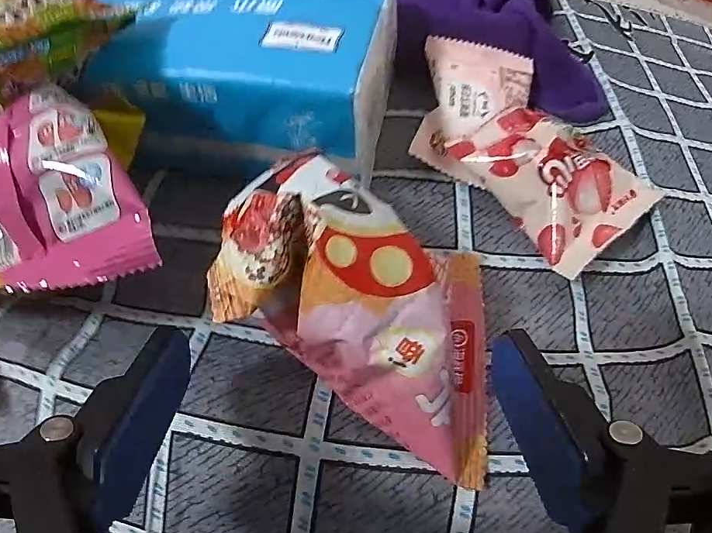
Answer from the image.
Q1. Horizontal position check: is the pink patterned snack bag at column 575, row 200 right or left of the pink-and-red foil snack packet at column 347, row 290 in the image?
A. right
B. left
A1. A

Q2. Does sliding the pink-and-red foil snack packet across to the pink patterned snack bag at column 575, row 200 bring it closer to the camera or take it farther from the camera?
A. farther
B. closer
A2. A

Q3. In terms of width, is the pink-and-red foil snack packet smaller than 2 centimeters?
A. No
B. Yes
A3. A

Q4. Considering only the image's vertical axis, to reach the pink-and-red foil snack packet, which way does the pink patterned snack bag at column 575, row 200 need to move?
A. up
B. down
A4. B

